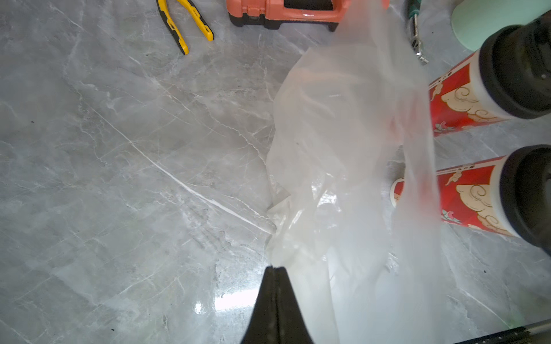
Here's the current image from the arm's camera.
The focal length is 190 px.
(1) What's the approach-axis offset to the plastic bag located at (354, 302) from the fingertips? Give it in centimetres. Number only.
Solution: 12.2
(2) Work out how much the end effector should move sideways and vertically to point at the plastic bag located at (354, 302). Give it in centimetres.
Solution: 12.9 to the right, 22.7 down
